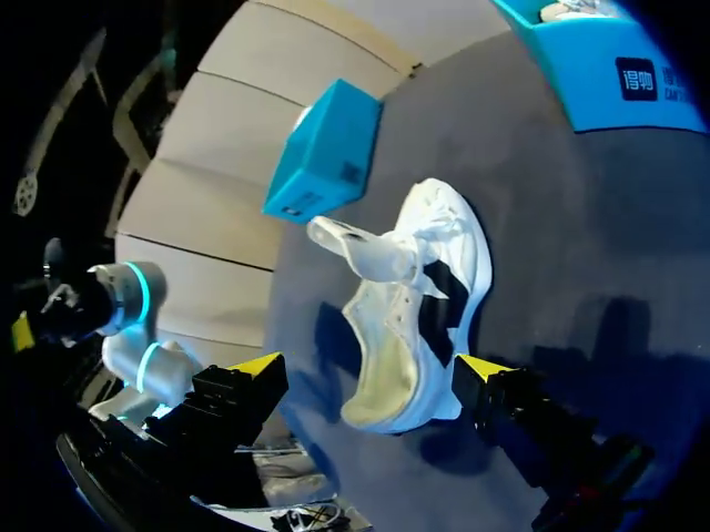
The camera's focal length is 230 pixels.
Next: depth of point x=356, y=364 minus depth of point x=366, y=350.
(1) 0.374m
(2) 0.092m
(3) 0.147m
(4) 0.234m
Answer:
3
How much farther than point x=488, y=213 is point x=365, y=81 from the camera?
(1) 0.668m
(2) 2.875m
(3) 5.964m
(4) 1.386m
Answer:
4
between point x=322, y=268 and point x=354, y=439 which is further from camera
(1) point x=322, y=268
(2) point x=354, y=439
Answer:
1
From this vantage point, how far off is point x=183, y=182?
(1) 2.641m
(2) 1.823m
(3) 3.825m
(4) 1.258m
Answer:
4
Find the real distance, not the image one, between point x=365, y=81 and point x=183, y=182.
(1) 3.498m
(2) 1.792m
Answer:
2
